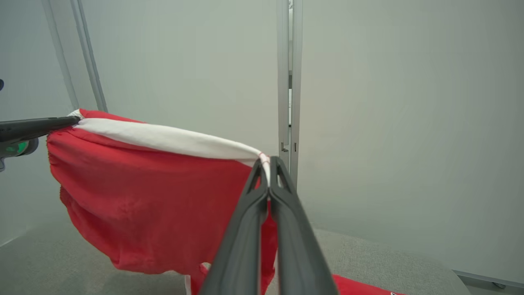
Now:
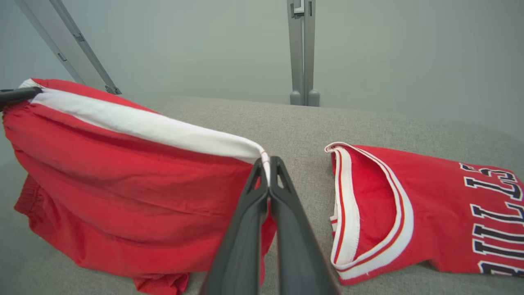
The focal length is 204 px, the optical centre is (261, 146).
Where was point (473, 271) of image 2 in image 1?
out of view
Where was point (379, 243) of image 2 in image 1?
out of view
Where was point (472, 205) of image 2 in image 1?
out of view
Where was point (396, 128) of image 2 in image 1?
[353, 254]
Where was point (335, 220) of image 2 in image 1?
out of view
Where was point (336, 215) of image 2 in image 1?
out of view
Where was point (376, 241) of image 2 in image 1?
out of view
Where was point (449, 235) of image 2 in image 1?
out of view
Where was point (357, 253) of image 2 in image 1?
out of view
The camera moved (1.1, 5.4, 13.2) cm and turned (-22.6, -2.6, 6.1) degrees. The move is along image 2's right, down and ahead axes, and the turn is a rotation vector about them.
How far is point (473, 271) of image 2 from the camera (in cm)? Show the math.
In image 1: out of view, so can't triangulate
Depth by eye ≈ 16.0 cm
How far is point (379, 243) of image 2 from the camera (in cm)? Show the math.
In image 1: out of view, so can't triangulate
Depth by eye ≈ 17.1 cm
